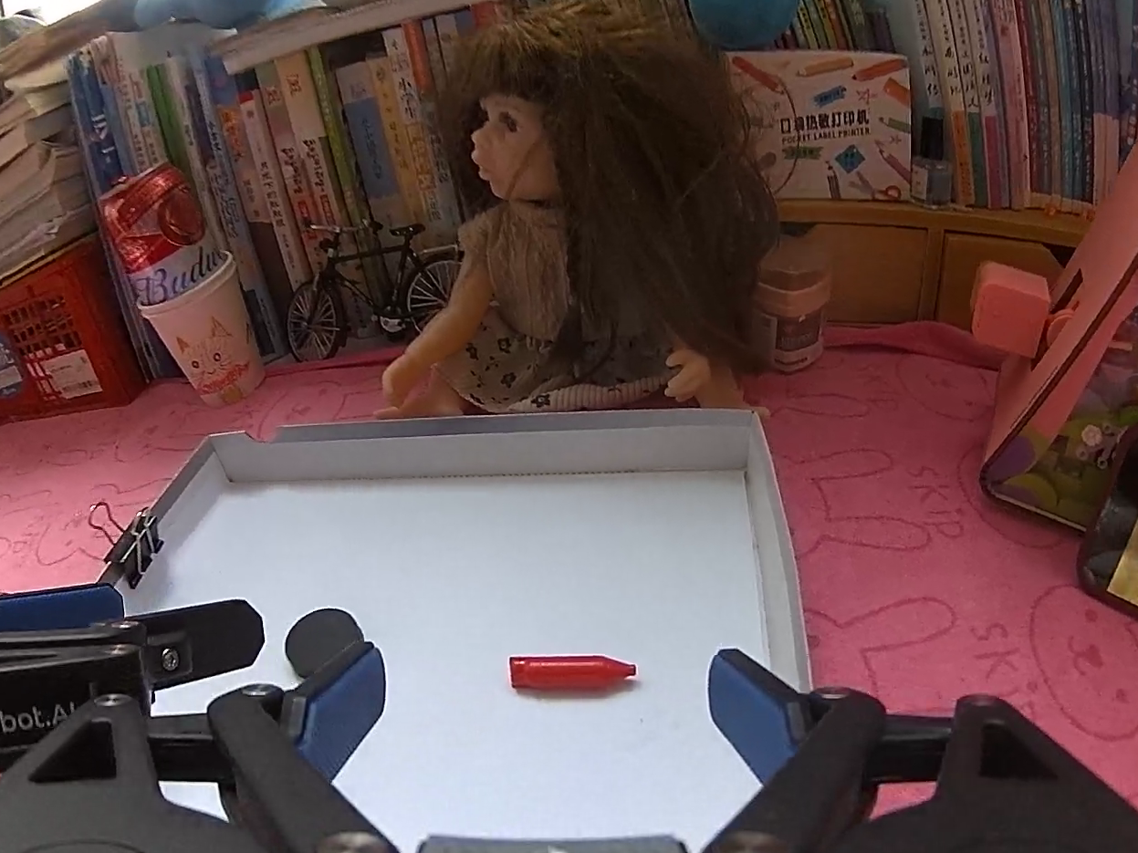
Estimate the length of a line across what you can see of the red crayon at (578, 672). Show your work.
True span ≈ 4.5 cm
Endpoints: (510, 672), (635, 672)
Span in the image = 635 - 510 = 125 px
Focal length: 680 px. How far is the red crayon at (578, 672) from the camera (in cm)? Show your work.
Distance from the camera = focal length × true span / span in the image = 680 × 4.5 / 125 = 24.5 cm
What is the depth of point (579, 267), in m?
0.334
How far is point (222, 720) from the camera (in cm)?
7.8
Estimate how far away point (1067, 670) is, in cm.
20.8
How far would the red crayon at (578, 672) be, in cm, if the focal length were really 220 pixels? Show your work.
Distance from the camera = focal length × true span / span in the image = 220 × 4.5 / 125 = 7.9 cm
